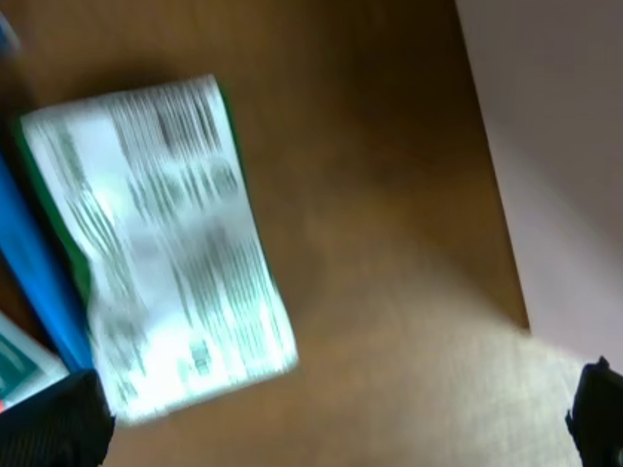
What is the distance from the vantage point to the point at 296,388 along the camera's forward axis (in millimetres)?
174

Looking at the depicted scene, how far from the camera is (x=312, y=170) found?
171 mm

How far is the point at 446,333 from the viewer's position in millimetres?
185

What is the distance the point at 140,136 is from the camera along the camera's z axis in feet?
0.43

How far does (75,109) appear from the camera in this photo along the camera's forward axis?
0.15 meters

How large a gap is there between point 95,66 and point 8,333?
0.275 feet

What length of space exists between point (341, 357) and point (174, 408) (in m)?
0.06

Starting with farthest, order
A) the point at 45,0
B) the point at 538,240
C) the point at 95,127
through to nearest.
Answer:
the point at 538,240 > the point at 45,0 > the point at 95,127

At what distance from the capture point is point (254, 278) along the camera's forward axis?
138mm

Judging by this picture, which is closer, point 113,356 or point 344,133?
point 113,356

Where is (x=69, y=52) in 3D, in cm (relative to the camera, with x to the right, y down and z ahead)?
(-7.5, -5.6, 15.4)

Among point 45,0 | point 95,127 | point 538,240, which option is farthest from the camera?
point 538,240

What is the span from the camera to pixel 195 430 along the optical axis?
0.17m

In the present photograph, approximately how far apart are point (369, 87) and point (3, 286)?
0.14 meters

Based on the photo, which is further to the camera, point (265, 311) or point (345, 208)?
point (345, 208)

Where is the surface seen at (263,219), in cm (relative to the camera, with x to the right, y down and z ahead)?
(-1.6, -0.5, 16.9)

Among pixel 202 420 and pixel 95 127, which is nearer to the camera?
pixel 95 127

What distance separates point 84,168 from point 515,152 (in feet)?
0.46

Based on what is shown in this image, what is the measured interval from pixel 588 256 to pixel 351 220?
0.261ft

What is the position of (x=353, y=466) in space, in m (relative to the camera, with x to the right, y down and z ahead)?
(0.016, 0.086, 0.180)

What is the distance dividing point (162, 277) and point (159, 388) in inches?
1.21

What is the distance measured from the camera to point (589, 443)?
87mm

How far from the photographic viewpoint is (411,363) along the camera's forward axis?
18.3 centimetres
